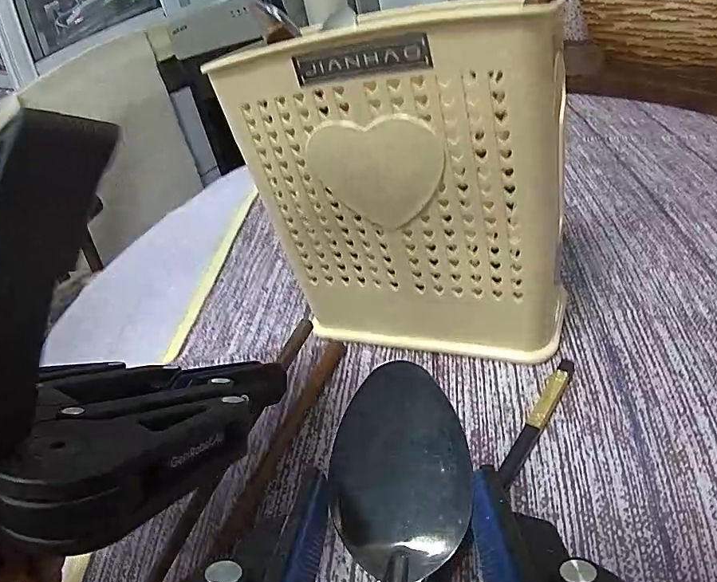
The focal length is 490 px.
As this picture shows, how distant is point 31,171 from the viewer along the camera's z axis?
0.290 feet

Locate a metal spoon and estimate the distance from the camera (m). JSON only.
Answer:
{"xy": [400, 454], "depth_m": 0.119}

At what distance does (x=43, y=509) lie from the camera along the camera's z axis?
80mm

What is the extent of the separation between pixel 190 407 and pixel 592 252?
23.7 centimetres

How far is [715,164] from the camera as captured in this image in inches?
13.13

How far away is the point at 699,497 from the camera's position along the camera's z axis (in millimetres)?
135

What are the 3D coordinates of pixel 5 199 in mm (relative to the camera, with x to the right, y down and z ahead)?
(-76, -22, 84)

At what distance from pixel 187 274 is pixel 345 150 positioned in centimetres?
22.9

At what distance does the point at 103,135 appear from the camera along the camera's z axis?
0.102 metres

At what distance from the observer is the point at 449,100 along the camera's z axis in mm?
154

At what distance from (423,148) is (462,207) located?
2.8cm

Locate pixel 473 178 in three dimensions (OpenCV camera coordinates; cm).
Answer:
(4.0, -4.1, 16.9)

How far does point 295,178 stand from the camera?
0.203 metres

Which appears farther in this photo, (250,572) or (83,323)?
(83,323)

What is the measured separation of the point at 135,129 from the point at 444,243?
91.4 cm

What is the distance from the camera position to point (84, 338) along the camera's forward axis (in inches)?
13.42

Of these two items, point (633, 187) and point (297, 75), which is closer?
point (297, 75)

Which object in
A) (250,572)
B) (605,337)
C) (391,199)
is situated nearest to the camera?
(250,572)
